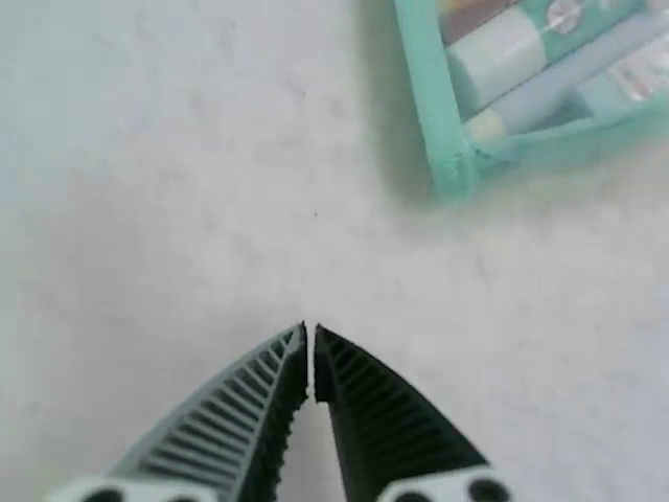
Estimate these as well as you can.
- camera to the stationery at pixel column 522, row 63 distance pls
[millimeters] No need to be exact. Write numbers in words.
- One hundred forty-five millimetres.
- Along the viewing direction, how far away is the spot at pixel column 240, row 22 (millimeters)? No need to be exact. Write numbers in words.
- One hundred seventy-two millimetres.
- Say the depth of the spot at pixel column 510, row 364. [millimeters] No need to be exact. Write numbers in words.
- One hundred thirty-five millimetres.
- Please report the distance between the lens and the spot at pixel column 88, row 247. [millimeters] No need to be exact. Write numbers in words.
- One hundred sixty-eight millimetres.
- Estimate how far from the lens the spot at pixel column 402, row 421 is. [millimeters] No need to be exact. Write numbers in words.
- Ninety-seven millimetres.
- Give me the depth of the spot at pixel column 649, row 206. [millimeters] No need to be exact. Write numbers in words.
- One hundred thirty-seven millimetres.
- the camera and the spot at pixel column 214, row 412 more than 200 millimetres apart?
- No.
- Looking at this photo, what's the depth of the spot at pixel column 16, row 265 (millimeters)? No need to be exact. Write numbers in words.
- One hundred seventy millimetres.
